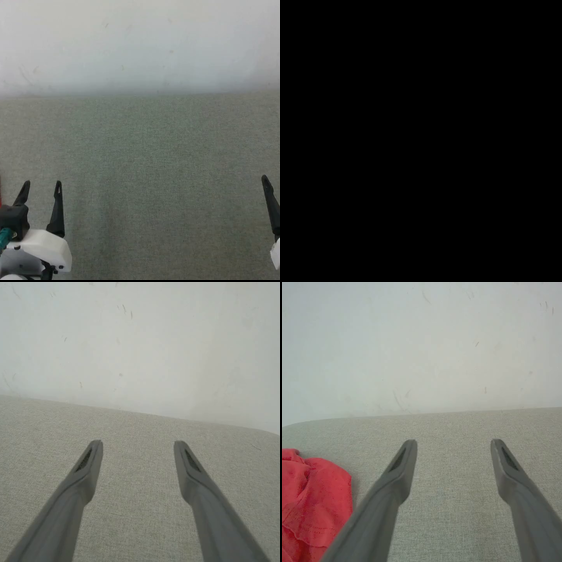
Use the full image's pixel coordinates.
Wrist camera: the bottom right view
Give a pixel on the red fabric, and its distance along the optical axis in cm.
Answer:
(291, 504), 23.7 cm

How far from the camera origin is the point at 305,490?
0.261m

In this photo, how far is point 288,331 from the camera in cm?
52.8

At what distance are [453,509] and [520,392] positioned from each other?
437 millimetres

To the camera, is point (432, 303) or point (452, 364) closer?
point (432, 303)

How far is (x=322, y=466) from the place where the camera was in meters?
0.305

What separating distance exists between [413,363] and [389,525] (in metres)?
0.496

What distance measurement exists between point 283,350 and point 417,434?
1.470ft

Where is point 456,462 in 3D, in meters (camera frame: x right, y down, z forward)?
(0.051, 0.061, 0.288)

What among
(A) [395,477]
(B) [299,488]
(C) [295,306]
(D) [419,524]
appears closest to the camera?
(A) [395,477]

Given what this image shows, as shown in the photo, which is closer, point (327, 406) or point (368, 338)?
point (368, 338)

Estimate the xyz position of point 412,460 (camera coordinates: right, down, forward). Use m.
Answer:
(-0.004, 0.018, 0.094)

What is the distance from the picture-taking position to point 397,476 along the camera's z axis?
8.1 cm

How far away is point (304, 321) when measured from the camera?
50.6 cm

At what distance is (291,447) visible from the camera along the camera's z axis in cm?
41.6

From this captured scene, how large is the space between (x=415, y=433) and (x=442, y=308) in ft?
0.971

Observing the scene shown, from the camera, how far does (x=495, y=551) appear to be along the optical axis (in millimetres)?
181

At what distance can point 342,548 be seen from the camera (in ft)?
0.187
